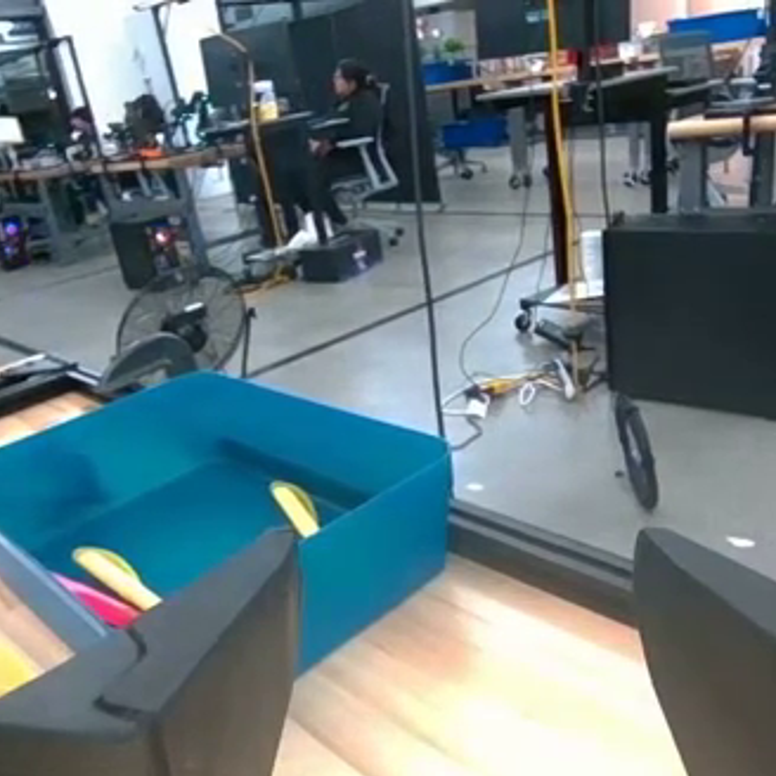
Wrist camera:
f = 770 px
Measured from the fingertips, the yellow marker near (100, 559) is 37.0 centimeters away.
